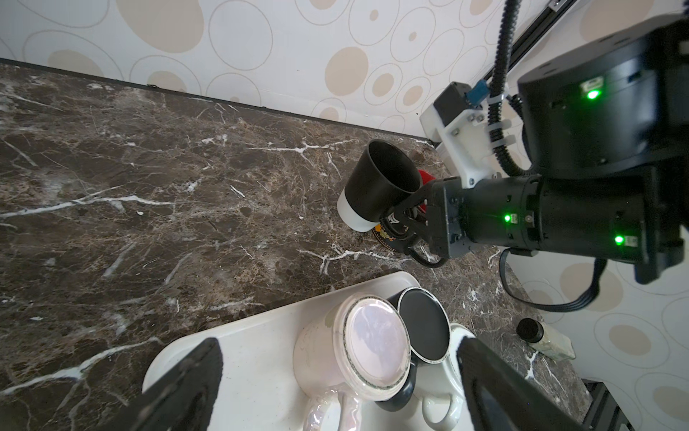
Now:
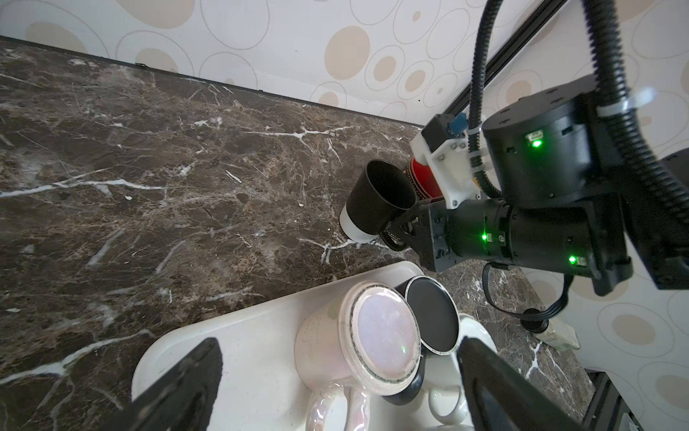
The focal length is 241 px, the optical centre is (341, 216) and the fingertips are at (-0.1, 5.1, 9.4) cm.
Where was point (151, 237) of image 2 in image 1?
[160, 250]
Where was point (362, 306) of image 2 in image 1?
[355, 316]
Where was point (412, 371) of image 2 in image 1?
[401, 378]
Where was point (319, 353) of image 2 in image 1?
[316, 361]
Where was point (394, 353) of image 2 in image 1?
[385, 361]
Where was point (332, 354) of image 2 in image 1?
[327, 361]
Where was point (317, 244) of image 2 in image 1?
[316, 255]
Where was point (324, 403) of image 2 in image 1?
[321, 409]
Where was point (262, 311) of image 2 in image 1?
[263, 320]
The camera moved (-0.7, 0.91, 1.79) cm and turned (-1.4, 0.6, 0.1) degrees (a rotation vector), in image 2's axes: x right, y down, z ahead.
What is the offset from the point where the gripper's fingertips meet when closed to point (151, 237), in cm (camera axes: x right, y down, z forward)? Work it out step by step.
In image 1: (160, 250)
Lens distortion: small
Corrected for the turn = (160, 250) rotated by (1.4, -0.6, -0.1) degrees = (157, 245)
Parallax in y = 245 - 237 = 8 px, too small to triangulate
Depth: about 26.2 cm
Right of the camera = (x - centre x) * depth / focal length = (151 - 341) * 26.2 / 241 = -20.7 cm
Down from the camera = (y - centre y) * depth / focal length = (237 - 216) * 26.2 / 241 = 2.3 cm
Offset = (right, down, depth) - fingertips = (-20.7, 2.3, 26.2) - (-0.1, 5.1, 9.4) = (-20.6, -2.8, 16.8) cm
Between the fingers? no
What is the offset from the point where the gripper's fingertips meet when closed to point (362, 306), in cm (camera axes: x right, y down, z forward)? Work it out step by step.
In image 1: (355, 316)
Lens distortion: small
Corrected for the turn = (355, 316) rotated by (1.4, -0.6, -0.1) degrees = (353, 309)
Parallax in x = 353 - 362 = -9 px, too small to triangulate
Depth: about 20.4 cm
Right of the camera: about 1.8 cm
Down from the camera: about 7.1 cm
Offset = (right, down, depth) - fingertips = (1.8, 7.1, 20.4) - (-0.1, 5.1, 9.4) = (1.9, 2.0, 11.0) cm
Between the fingers? no
